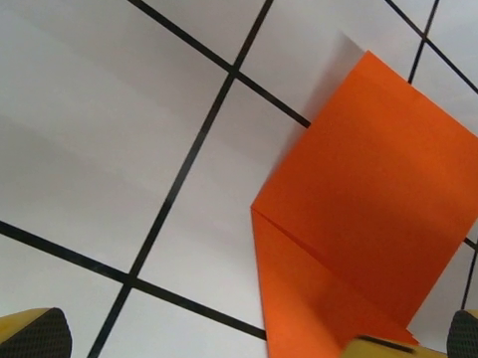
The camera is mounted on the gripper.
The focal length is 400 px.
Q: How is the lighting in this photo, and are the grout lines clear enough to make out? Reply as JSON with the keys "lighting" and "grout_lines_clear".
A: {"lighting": "uneven, with brighter and dimmer areas", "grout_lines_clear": true}
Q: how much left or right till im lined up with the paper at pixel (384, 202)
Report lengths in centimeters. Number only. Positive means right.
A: 7.0
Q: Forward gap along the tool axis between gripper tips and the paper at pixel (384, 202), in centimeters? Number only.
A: 12.1
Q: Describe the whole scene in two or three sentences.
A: A folded orange sheet that looks like paper lies on a surface of white tiles with dark grout lines. Yellow and black parts, likely the gripper's fingers, show along the bottom edge of the view.
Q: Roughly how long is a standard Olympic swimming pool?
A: 50 metres
